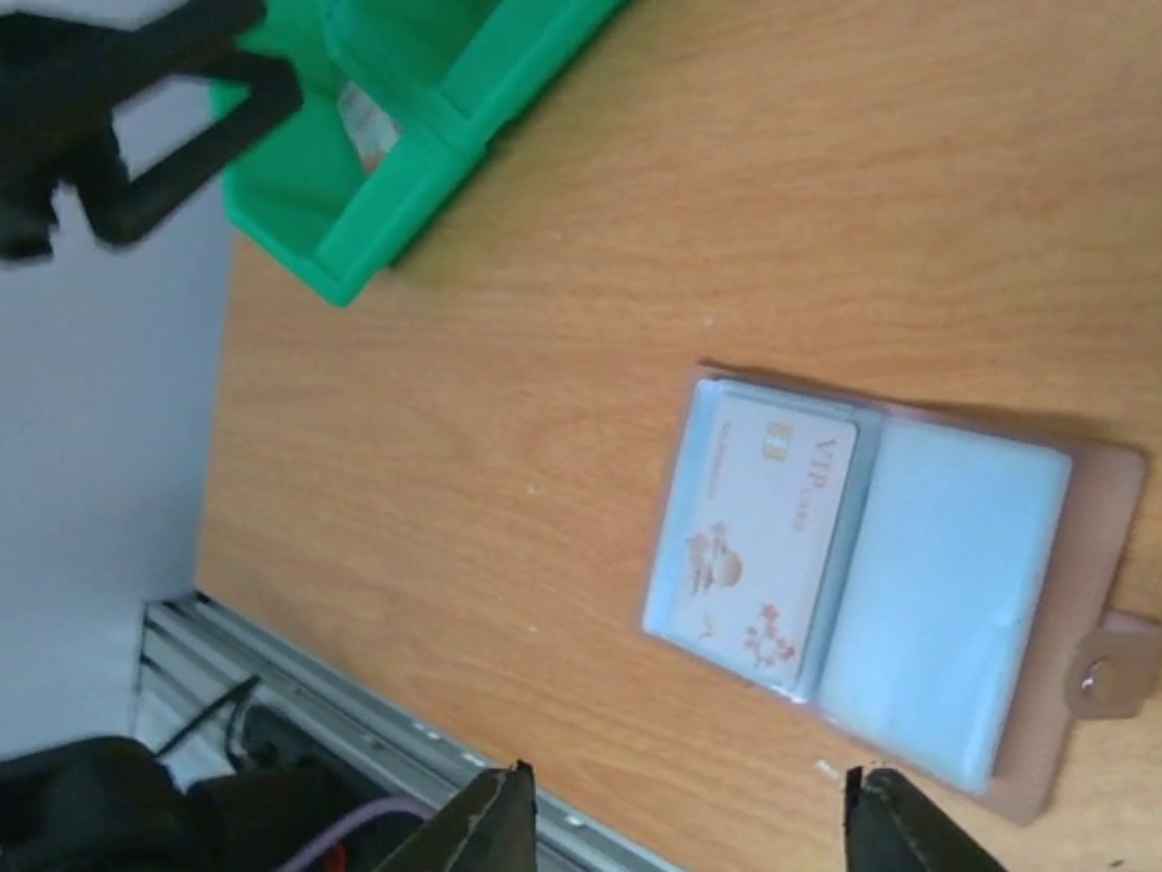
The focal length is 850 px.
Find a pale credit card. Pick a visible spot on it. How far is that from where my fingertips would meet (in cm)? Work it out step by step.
Where the fingertips would meet: at (690, 812), depth ~ 9.5 cm
Pale credit card: at (769, 486), depth ~ 27.8 cm
Ahead = object depth - fingertip depth = 27.8 - 9.5 = 18.3 cm
Right of the fingertips ~ 2.7 cm
Down from the fingertips ~ -4.2 cm
Straight-line distance = sqrt(ahead**2 + right**2 + down**2) = sqrt(18.3**2 + 2.7**2 + (-4.2)**2) = 19.0 cm
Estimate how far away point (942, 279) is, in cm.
25.5
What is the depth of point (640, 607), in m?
0.33
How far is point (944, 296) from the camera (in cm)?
25.5
